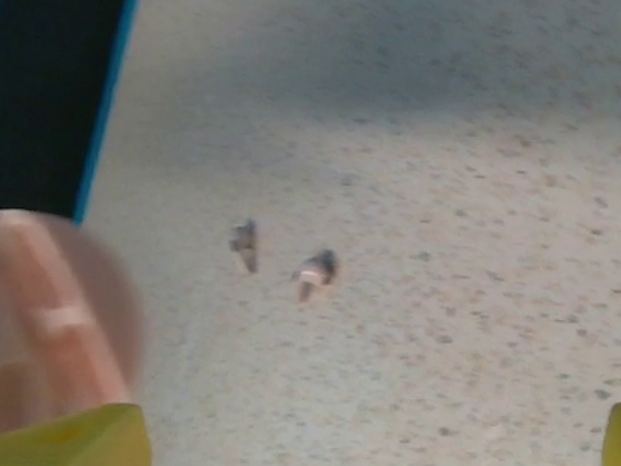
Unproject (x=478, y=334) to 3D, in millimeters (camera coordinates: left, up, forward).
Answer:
(-67, -40, 235)

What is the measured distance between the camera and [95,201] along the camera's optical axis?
0.675 meters

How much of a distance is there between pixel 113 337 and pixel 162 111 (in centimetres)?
46.6

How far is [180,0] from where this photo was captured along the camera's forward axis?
0.571m

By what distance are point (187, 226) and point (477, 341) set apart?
28.8cm

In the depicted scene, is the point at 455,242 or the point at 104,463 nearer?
the point at 104,463

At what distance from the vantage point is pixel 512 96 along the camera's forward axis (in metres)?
0.239

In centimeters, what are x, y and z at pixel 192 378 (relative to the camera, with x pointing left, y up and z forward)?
(8.0, -10.0, 42.2)

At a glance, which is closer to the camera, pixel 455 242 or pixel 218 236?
pixel 455 242

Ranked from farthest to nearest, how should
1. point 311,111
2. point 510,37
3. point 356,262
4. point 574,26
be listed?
point 311,111
point 356,262
point 510,37
point 574,26

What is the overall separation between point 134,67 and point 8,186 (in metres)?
0.218

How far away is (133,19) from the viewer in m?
0.682

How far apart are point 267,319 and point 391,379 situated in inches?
4.33

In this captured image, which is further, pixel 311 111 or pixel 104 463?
pixel 311 111

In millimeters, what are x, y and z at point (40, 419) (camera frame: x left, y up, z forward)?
(49, -34, 115)

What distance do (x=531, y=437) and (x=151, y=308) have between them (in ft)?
1.167

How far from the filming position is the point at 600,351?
0.633 feet

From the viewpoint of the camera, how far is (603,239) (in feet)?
0.649

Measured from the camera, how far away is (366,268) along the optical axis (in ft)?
0.967

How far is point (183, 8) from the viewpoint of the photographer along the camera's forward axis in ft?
1.835

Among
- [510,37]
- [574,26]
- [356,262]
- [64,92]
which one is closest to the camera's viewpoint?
[574,26]

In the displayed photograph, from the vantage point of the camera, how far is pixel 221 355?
39.4 cm

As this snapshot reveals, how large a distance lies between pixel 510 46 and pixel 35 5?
0.631 m
